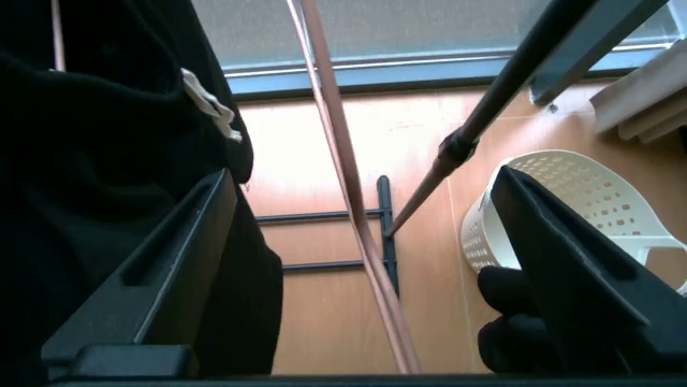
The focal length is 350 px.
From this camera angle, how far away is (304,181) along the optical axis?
125.9 cm

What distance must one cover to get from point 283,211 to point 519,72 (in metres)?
1.054

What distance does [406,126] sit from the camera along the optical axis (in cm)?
128.7

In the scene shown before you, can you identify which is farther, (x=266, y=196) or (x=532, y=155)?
(x=266, y=196)

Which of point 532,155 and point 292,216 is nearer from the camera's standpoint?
point 532,155

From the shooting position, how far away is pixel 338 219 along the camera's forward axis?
119.2 cm

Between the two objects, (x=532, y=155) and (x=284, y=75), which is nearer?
(x=532, y=155)

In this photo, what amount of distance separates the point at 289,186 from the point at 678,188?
133.4 cm

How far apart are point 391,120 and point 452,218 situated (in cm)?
42.1

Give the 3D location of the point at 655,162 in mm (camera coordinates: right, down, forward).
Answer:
(1097, -111, 1191)

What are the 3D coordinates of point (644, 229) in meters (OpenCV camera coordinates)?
(0.712, 0.081, 0.800)

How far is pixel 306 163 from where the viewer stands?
1277 millimetres

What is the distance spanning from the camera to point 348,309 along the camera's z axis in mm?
1104

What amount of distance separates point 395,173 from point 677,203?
0.951 meters

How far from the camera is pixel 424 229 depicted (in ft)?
3.805

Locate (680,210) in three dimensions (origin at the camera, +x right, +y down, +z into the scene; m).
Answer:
(1.140, 0.052, 1.149)

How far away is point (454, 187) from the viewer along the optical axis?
119.5cm

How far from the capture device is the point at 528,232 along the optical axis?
0.586 feet

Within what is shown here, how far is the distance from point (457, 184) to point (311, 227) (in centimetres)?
52.5

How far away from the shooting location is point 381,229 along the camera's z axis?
114.5 centimetres

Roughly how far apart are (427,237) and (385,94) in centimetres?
55.8
